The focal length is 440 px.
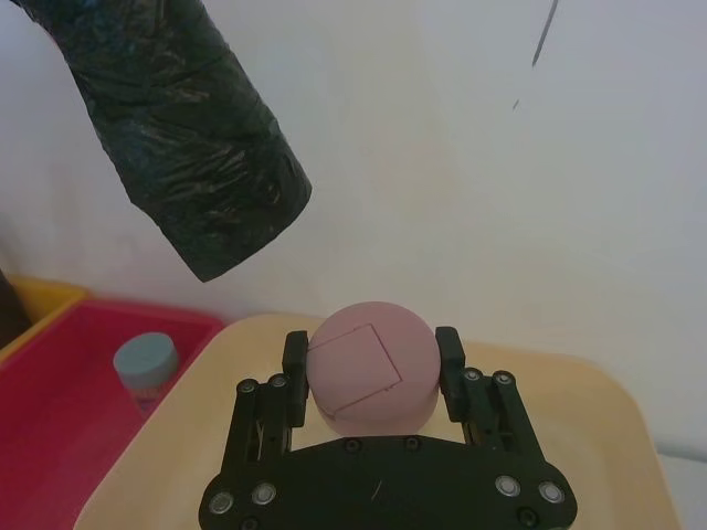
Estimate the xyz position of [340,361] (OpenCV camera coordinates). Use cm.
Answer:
(-0.5, 3.6, 16.1)

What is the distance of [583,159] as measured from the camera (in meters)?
0.277

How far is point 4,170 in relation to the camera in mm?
423

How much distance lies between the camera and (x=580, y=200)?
29.1 centimetres

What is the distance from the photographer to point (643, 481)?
0.988 feet

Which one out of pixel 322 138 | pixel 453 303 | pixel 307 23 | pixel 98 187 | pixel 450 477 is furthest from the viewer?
pixel 98 187

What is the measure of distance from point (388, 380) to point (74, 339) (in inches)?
17.02

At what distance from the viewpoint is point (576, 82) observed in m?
0.254

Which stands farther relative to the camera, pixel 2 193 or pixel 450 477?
pixel 2 193

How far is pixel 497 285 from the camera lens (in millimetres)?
341

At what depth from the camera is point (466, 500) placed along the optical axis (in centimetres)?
9.9

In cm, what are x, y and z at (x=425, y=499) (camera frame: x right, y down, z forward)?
(1.6, 5.4, 10.0)

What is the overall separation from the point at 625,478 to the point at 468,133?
26.8cm

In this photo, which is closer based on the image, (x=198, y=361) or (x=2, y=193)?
(x=198, y=361)

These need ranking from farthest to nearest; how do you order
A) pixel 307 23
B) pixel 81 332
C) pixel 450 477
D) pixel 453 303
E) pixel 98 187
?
pixel 81 332
pixel 98 187
pixel 453 303
pixel 307 23
pixel 450 477

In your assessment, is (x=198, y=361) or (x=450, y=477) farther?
(x=198, y=361)

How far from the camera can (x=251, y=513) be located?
99 millimetres

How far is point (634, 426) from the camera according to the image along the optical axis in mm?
328

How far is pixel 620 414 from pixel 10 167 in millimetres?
589

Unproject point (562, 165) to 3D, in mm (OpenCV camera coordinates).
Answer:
(136, -66, 283)

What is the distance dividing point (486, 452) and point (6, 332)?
557mm

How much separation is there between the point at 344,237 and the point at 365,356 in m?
0.206

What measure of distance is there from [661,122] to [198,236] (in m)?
0.267
